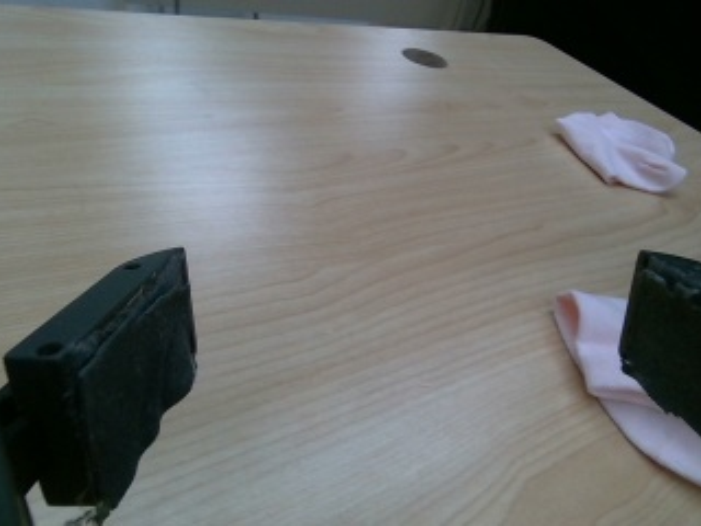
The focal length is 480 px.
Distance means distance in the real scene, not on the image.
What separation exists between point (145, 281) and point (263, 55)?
370 millimetres

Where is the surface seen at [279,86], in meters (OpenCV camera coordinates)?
(-0.055, -0.136, 0.366)

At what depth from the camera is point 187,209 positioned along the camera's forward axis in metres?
0.241

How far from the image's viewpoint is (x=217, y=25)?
0.433 m

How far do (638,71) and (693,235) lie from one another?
364 millimetres

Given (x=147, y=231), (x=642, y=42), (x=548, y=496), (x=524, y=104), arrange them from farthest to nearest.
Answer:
(x=642, y=42)
(x=524, y=104)
(x=147, y=231)
(x=548, y=496)

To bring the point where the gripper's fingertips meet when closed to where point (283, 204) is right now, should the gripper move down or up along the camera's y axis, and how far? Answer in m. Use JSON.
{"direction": "up", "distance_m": 0.034}

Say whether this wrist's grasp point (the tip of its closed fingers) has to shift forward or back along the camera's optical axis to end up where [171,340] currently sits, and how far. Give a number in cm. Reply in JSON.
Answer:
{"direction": "back", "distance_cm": 2.6}

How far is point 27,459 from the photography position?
6.2 centimetres

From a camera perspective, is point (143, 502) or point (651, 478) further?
point (651, 478)

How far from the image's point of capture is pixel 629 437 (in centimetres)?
19.2

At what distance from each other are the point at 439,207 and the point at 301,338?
0.135 metres

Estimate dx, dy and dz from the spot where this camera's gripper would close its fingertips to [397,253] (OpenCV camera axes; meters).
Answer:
(0.013, -0.007, 0.139)

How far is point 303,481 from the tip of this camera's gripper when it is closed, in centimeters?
8.7

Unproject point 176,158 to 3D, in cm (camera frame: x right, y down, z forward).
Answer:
(-9.8, -5.9, 27.0)

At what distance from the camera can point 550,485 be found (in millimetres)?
172

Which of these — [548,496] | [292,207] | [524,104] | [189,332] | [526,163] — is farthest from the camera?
[524,104]

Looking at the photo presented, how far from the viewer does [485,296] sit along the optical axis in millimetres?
239

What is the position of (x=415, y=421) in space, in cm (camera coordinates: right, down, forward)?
(2.5, 6.0, 18.0)

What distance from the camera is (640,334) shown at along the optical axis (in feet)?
0.281

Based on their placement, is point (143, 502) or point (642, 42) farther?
point (642, 42)

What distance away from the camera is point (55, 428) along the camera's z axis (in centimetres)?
6.2

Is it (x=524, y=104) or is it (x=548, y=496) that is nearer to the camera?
(x=548, y=496)

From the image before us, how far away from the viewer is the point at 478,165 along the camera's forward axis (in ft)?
1.113

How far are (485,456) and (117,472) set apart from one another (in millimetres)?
141

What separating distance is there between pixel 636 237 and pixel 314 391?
252mm

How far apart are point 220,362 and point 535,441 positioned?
0.414 ft
